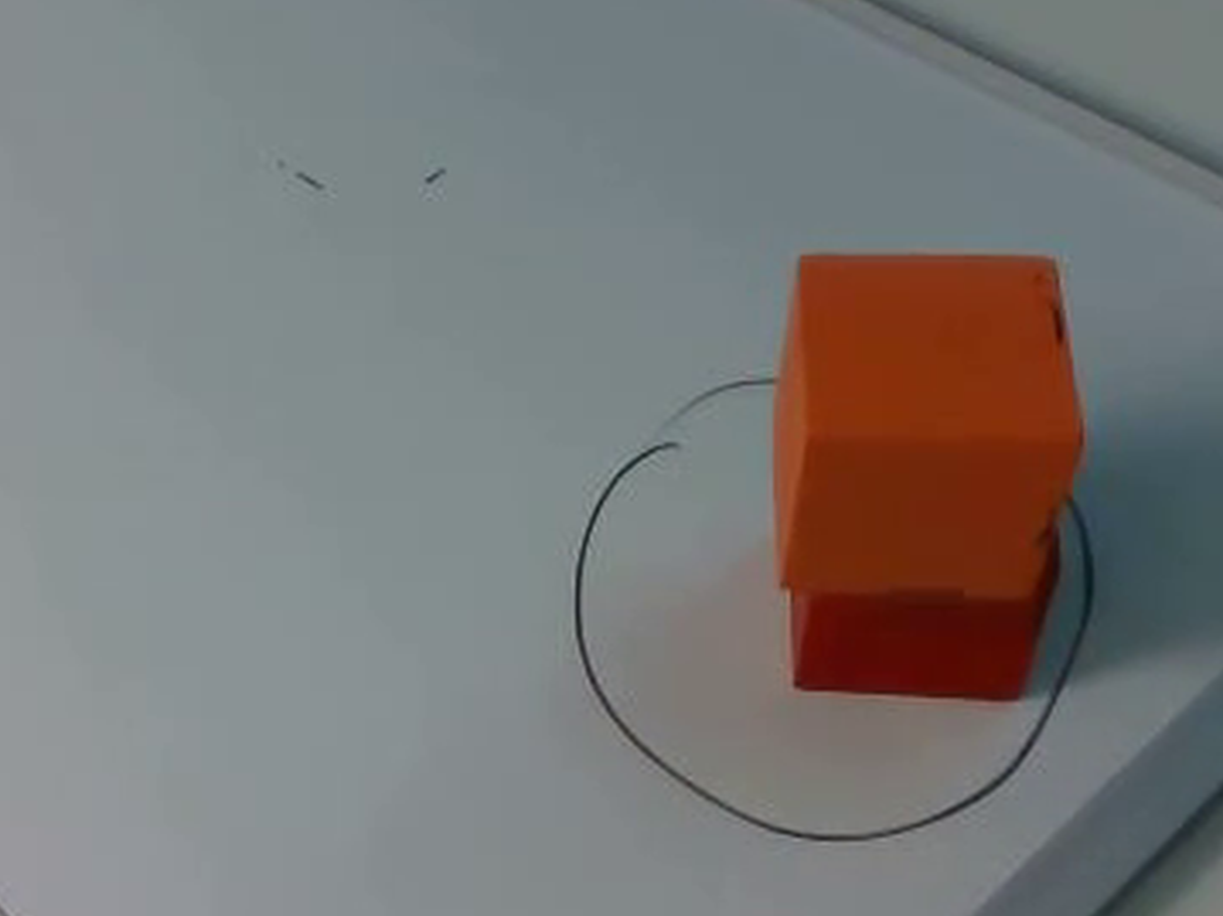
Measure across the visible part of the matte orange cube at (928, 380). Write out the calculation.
Physical size ≈ 6.8 cm
Edges: (928, 257), (928, 594)
Size in pixels = 594 - 257 = 337 px
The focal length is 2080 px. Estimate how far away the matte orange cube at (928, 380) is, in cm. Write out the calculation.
Depth = focal length * physical size / size in pixels = 2080 * 6.8 / 337 = 42.0 cm
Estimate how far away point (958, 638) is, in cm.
45.2
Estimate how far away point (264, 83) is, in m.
0.633
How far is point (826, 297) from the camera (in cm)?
41.2
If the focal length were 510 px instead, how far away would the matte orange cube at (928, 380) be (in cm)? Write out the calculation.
Depth = focal length * physical size / size in pixels = 510 * 6.8 / 337 = 10.3 cm
